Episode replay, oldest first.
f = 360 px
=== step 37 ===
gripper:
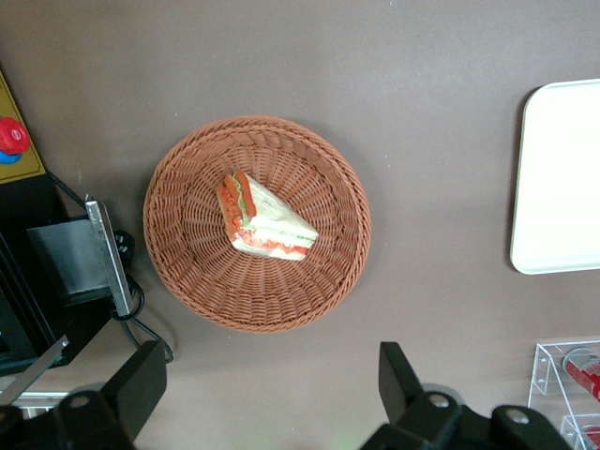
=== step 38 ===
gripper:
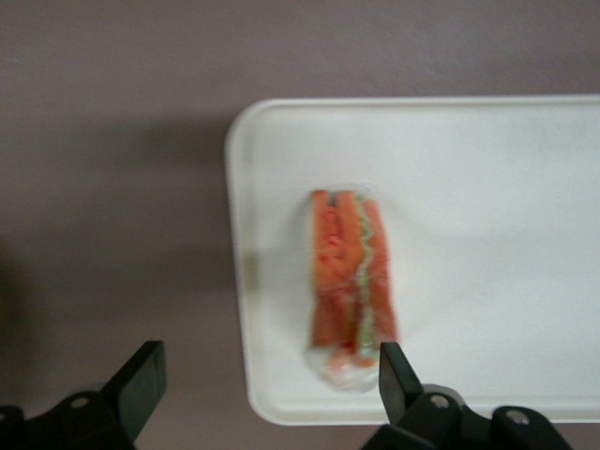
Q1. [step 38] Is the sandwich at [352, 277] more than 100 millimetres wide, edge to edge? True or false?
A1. False.

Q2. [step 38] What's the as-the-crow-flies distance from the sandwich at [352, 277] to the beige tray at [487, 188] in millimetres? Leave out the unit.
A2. 130

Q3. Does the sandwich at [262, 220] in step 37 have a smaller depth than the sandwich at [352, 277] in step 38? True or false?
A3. False.

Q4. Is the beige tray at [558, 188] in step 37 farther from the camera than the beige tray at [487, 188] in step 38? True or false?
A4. True.

